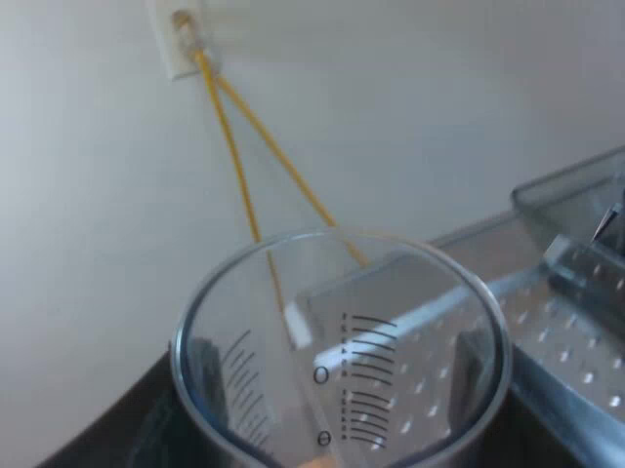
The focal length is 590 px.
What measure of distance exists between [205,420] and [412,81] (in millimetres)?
1099

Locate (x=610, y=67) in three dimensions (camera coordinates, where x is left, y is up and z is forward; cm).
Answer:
(-61.1, 38.2, 125.6)

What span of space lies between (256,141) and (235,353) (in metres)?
0.965

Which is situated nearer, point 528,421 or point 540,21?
point 528,421

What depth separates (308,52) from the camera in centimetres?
102.6

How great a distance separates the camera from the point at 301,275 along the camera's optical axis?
11.9 cm

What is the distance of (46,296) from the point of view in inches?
40.51

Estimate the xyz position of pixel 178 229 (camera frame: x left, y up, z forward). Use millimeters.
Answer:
(257, 35, 1073)

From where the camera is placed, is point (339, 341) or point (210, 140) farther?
point (210, 140)

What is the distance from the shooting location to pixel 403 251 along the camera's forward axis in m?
0.111

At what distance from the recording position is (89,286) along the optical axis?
3.456 feet

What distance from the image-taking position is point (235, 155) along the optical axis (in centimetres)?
104.5

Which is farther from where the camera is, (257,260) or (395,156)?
(395,156)

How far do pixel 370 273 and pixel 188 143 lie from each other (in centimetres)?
94.9

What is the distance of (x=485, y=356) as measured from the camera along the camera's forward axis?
4.00 inches

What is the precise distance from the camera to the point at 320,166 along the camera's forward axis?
3.679 feet

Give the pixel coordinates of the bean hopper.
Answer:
(576, 195)

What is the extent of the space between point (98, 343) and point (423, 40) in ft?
2.632

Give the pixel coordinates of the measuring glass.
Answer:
(343, 341)
